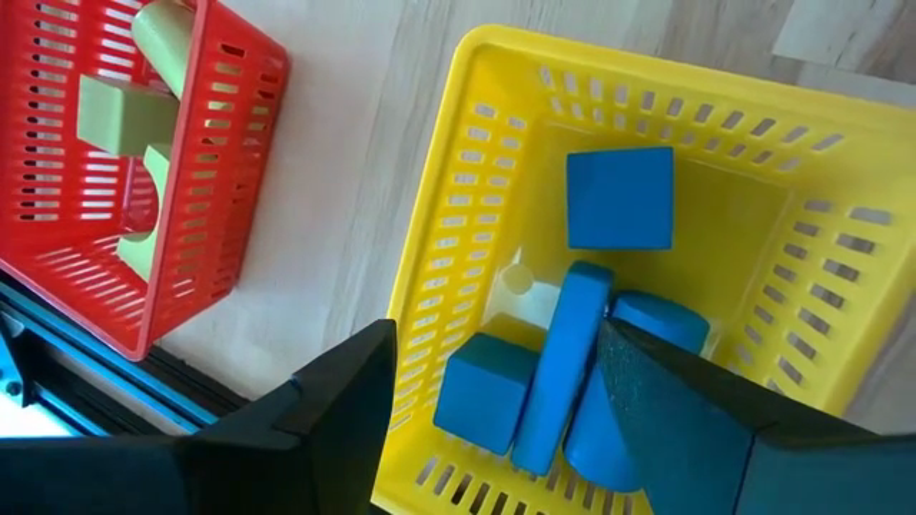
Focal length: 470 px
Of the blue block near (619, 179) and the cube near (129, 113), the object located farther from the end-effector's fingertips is the cube.
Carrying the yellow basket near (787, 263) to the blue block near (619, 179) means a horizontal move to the left in the frame.
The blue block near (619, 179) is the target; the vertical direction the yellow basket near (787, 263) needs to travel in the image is up.
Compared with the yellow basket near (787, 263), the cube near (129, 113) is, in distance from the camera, farther.
